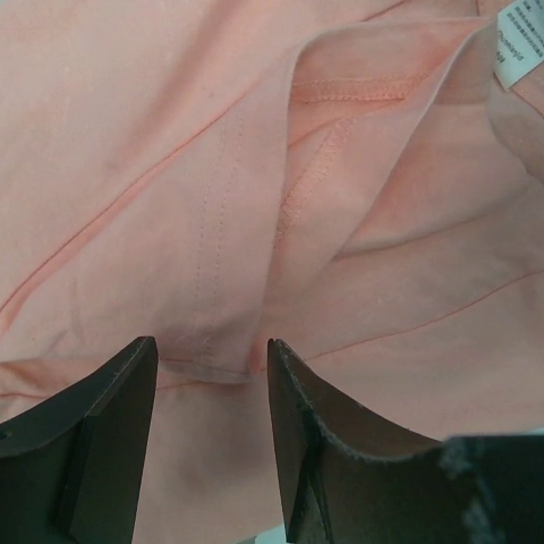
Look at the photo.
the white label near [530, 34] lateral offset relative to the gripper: right by 0.121 m
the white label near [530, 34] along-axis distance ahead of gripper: 0.097 m
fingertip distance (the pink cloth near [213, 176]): 0.058 m
